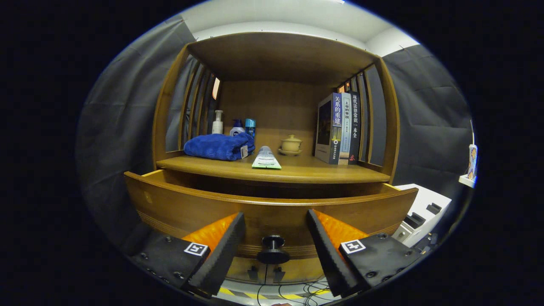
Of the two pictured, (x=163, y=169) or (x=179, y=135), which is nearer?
(x=163, y=169)

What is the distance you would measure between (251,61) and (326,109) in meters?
0.333

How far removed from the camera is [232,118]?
22.85 inches

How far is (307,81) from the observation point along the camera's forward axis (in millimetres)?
527

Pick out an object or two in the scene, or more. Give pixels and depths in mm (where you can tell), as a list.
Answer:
- saucer [291, 144]: 502 mm
- white appliance [425, 210]
- folded blue towel [219, 146]: 339 mm
- countertop [306, 172]: 293 mm
- wooden drawer [199, 208]

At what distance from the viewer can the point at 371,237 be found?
6.5cm

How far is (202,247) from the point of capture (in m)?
0.064

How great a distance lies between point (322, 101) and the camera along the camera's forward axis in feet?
1.524

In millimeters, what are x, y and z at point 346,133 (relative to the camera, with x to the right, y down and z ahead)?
(216, -87, 382)

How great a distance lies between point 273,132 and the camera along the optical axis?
1.948 feet

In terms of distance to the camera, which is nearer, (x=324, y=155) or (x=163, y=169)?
(x=163, y=169)

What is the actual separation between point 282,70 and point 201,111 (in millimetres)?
358

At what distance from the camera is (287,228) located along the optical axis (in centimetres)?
15.0

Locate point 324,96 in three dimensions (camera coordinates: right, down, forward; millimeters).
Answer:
(232, -333, 566)

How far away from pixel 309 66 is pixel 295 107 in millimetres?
230

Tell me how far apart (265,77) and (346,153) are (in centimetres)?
48.8

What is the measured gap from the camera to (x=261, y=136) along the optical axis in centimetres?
59.6

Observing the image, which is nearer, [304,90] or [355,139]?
[355,139]
